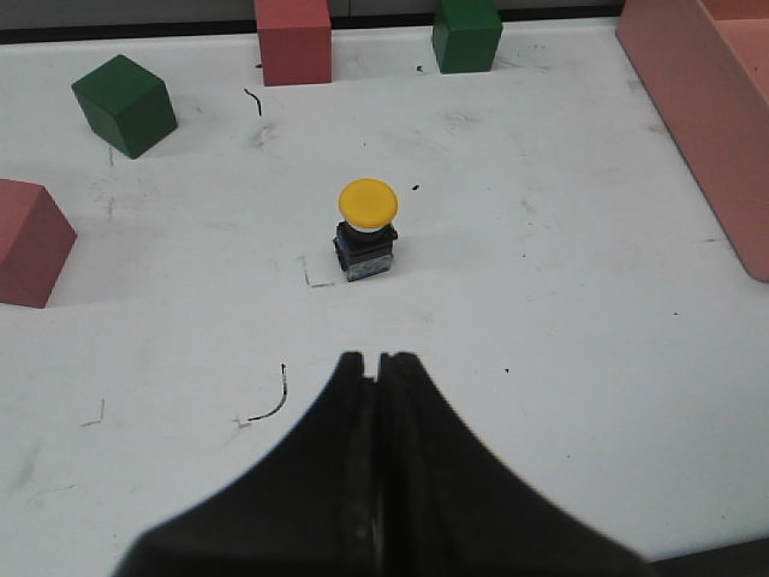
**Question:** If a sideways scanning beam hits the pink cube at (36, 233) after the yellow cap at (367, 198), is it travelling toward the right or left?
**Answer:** Left

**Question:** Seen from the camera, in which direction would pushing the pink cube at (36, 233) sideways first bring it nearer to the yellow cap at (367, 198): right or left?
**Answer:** Right

